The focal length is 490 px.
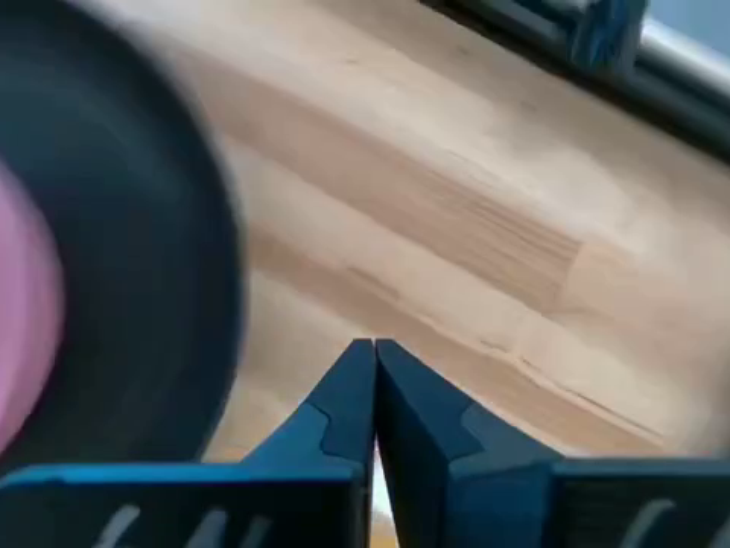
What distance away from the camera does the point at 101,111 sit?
0.679 ft

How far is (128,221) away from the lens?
20.8cm

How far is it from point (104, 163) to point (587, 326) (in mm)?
227

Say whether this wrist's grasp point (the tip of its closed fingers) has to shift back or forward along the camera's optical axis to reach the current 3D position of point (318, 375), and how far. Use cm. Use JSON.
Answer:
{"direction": "forward", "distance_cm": 10.7}

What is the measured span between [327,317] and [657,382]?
0.152m

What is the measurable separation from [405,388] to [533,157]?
182mm

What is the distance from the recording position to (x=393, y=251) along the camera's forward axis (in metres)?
0.223

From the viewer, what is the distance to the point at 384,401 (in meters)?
0.088

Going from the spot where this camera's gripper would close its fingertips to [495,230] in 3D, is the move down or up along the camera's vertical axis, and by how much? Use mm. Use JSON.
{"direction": "up", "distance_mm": 39}

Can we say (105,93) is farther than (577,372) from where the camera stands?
No

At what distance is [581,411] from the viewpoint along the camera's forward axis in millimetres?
227

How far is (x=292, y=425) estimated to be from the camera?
67mm

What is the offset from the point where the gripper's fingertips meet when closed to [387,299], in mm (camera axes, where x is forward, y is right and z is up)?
(112, 7, 8)

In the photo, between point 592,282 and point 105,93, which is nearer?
point 105,93

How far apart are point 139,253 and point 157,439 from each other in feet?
0.263

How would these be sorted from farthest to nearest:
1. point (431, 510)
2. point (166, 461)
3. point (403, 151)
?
point (403, 151) → point (166, 461) → point (431, 510)

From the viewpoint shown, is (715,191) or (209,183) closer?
(209,183)

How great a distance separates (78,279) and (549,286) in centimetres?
21.0

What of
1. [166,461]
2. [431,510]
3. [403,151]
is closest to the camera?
[431,510]

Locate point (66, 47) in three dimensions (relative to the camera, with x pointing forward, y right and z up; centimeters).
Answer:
(20.2, -12.9, 9.7)

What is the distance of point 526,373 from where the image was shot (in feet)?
0.740

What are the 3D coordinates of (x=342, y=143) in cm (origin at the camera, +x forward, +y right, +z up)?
(22.4, -1.0, 5.9)

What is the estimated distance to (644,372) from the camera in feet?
0.757

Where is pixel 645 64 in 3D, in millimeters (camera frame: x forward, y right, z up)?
(230, 126, 94)

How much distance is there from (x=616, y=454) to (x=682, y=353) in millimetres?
55

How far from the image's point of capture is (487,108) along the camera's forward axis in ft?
0.759

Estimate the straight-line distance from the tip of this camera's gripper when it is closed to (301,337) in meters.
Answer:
0.112
